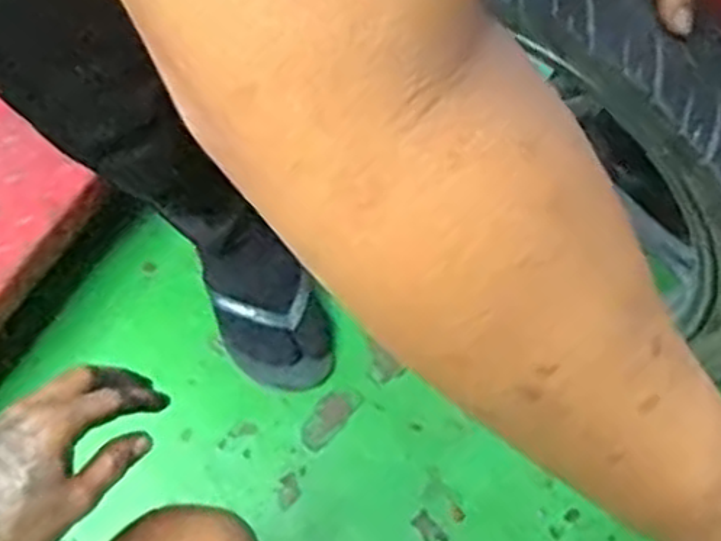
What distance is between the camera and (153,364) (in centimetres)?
97.5

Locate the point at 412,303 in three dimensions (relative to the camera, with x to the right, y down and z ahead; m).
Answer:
(0.015, 0.009, 0.243)

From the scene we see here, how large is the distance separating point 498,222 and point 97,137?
19.11 inches

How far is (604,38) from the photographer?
0.573 m

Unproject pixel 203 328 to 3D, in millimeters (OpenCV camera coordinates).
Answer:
(-164, 63, 1009)

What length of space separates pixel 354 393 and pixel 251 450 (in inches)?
4.63

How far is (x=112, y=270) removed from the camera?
41.41 inches

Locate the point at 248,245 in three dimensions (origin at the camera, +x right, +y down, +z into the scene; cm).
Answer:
(-10.7, -2.4, 93.2)

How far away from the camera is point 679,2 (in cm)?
54.9

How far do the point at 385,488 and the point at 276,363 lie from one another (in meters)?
0.171

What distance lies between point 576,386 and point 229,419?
719mm

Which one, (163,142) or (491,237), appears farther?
(163,142)

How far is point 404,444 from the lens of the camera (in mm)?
939

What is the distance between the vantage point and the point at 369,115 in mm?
205

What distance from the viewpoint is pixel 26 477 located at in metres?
0.534

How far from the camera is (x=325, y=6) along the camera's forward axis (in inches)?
7.32

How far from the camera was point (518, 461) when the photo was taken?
0.934 metres

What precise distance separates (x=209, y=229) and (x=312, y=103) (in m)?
0.732

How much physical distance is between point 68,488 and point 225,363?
0.440m
